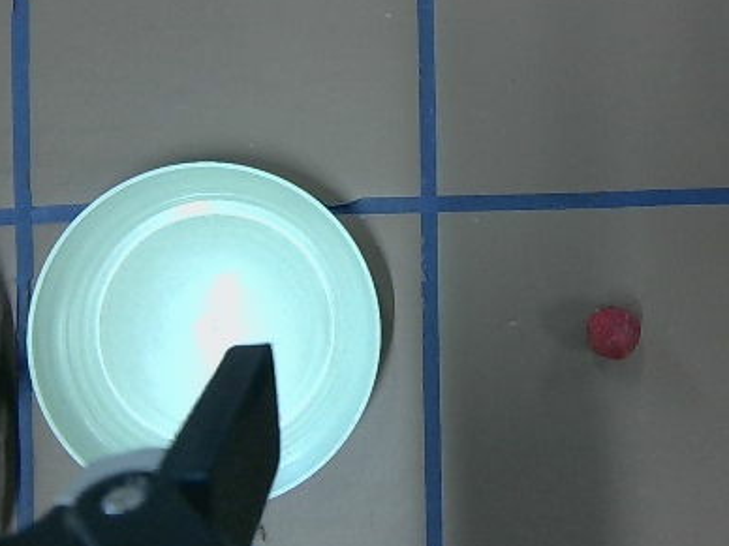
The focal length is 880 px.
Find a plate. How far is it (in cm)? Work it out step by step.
Pixel: (190, 261)
Opposite edges: (32, 294), (377, 348)
Span in pixels = sqrt((377 - 32)^2 + (348 - 294)^2) = 349 px
Real span: about 19.3 cm
Depth = focal length * real span / span in pixels = 880 * 19.3 / 349 = 48.7 cm
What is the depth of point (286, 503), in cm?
51.7
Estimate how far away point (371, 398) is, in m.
0.521
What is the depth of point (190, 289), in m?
0.511
